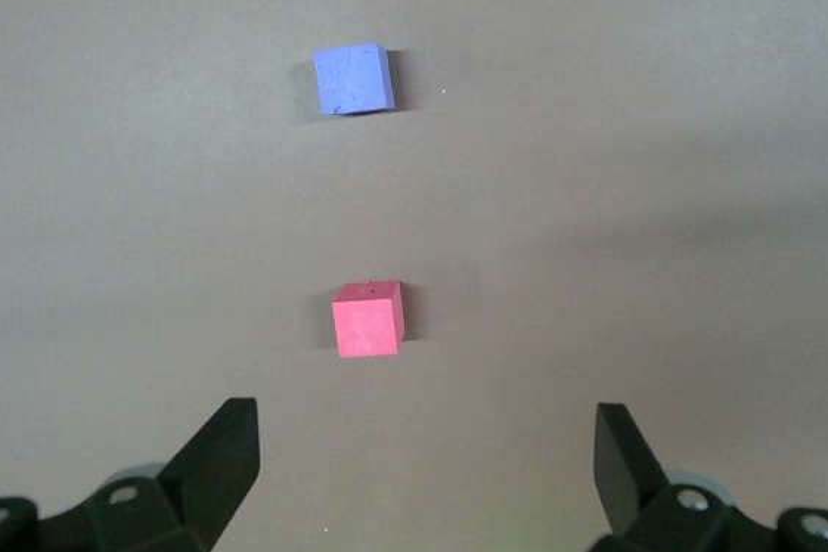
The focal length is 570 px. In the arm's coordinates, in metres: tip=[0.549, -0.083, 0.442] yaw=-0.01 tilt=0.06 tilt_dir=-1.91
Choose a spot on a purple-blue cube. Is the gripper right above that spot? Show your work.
Purple-blue cube: at (353, 80)
Where the gripper would land: (462, 216)
Error right in the image ≈ -0.096 m
Error up in the image ≈ 0.137 m
Image right, in the arm's axes = (cos(yaw), sin(yaw)) = (cos(-0.01), sin(-0.01)) = (1.000, -0.010)
Image up, in the arm's axes = (-sin(yaw), cos(yaw)) = (0.010, 1.000)
Move = error right × image right + error up × image up = -0.096 × (1.000, -0.010) + 0.137 × (0.010, 1.000) = (-0.095, 0.138) m
New position = tip + move = (0.549, -0.083) + (-0.095, 0.138) = (0.454, 0.055) m
Distance to move = √((-0.095)² + 0.138²) = 0.168 m
Lined up (within 0.02 m)? 0.168 ≥ 0.02, so no
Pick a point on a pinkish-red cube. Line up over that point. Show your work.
Pinkish-red cube: at (368, 321)
Where the gripper would land: (462, 216)
Error right in the image ≈ -0.094 m
Error up in the image ≈ -0.097 m
Image right, in the arm's axes = (cos(yaw), sin(yaw)) = (cos(-0.01), sin(-0.01)) = (1.000, -0.010)
Image up, in the arm's axes = (-sin(yaw), cos(yaw)) = (0.010, 1.000)
Move = error right × image right + error up × image up = -0.094 × (1.000, -0.010) + (-0.097) × (0.010, 1.000) = (-0.095, -0.096) m
New position = tip + move = (0.549, -0.083) + (-0.095, -0.096) = (0.454, -0.179) m
Distance to move = √((-0.095)² + (-0.096)²) = 0.135 m
Lined up to begin with (within 0.02 m)? 0.135 ≥ 0.02, so no
